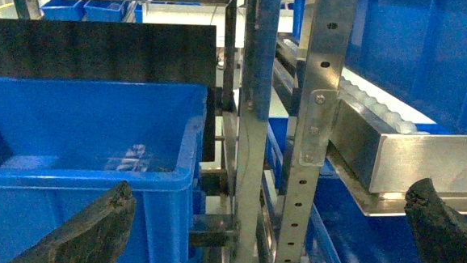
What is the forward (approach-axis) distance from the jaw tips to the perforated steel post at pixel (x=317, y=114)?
31.7 cm

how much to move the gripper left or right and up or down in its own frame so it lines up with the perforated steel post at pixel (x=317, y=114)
9.2 cm right, then 15.0 cm down

